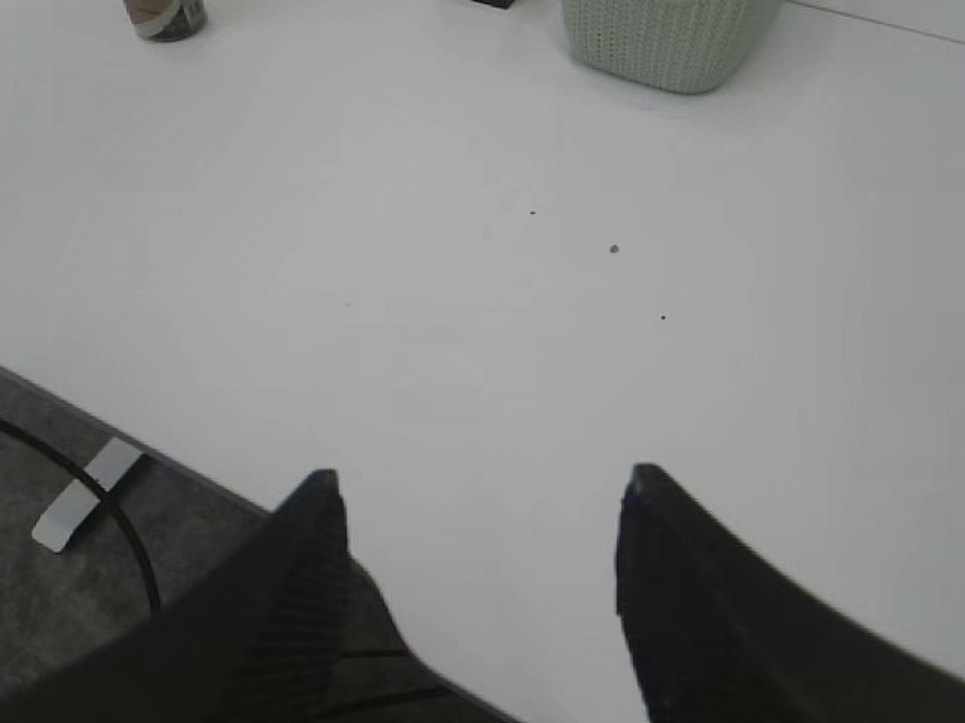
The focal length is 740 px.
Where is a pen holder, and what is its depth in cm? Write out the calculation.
Location: (682, 45)
Edge pixels: (572, 46), (754, 46)
Span in pixels = 754 - 572 = 182 px
Real span ≈ 12.8 cm
Distance from the camera = focal length * real span / span in pixels = 740 * 12.8 / 182 = 52.0 cm
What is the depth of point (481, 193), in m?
0.488
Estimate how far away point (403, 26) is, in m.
0.610
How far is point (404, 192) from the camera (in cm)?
49.0
